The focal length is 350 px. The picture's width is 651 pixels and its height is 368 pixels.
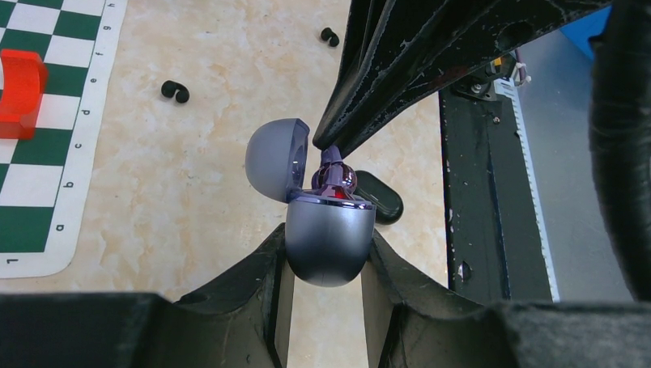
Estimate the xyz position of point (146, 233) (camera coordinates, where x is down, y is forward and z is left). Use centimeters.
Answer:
(4.1, 28.7, 14.8)

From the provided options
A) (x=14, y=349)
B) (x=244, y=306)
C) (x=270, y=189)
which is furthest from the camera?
(x=270, y=189)

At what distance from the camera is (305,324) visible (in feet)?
0.951

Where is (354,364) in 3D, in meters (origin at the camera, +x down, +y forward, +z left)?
(0.149, 0.287, -0.024)

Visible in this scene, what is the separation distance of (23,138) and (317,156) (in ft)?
0.847

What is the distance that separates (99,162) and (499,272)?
40.2 cm

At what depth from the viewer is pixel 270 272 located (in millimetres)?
92

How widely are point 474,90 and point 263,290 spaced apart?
0.485m

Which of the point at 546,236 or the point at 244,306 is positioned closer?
the point at 244,306

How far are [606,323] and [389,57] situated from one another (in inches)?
3.65

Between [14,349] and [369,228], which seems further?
[369,228]

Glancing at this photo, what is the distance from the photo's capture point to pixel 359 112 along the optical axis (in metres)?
0.126

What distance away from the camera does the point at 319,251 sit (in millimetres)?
98

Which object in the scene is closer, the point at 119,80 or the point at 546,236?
the point at 119,80

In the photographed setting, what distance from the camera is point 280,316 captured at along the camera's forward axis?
0.090m

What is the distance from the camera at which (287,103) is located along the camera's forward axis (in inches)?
15.45

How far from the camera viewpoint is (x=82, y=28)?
35.9cm

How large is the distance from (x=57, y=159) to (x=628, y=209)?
364 millimetres

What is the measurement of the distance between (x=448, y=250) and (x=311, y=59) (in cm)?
27.8

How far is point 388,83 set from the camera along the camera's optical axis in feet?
0.377

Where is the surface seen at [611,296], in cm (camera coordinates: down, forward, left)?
(12.8, 39.1, -32.5)

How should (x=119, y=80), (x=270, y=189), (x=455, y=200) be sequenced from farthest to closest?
(x=455, y=200) > (x=119, y=80) > (x=270, y=189)

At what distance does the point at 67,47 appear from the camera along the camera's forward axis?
1.130 ft
